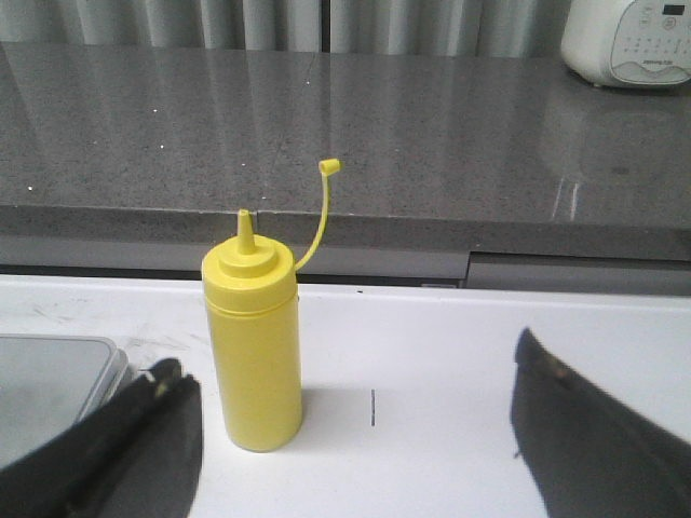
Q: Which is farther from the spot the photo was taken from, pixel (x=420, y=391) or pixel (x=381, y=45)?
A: Pixel (x=381, y=45).
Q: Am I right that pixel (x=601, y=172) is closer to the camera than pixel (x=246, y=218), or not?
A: Nope.
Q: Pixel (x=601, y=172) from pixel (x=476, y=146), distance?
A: Straight line: 0.149 m.
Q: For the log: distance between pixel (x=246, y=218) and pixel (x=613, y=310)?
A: I'd say 0.420 m.
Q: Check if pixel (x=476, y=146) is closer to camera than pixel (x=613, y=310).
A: Nope.
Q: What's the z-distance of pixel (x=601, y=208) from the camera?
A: 0.556 m from the camera.
